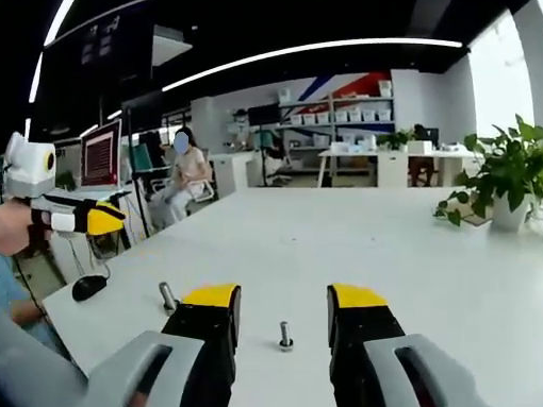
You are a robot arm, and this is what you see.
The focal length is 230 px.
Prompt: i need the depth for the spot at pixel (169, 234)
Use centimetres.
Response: 70.1 centimetres, roughly.

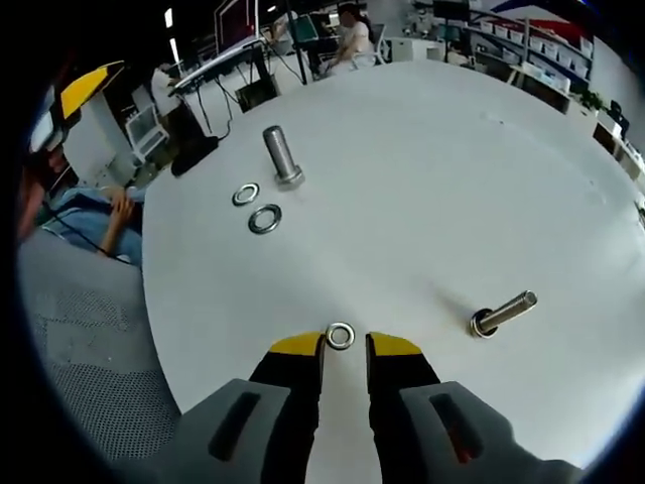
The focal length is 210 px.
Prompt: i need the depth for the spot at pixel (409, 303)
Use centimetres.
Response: 12.6 centimetres, roughly.

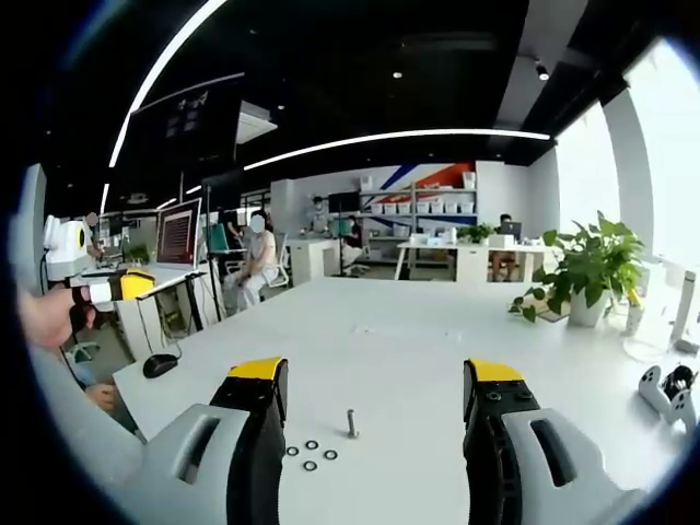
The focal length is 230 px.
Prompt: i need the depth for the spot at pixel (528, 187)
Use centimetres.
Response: 442.4 centimetres, roughly.

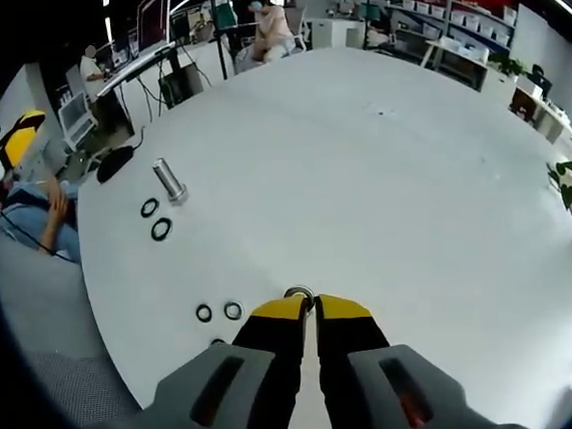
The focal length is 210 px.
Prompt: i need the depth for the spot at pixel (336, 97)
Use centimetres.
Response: 38.3 centimetres, roughly.

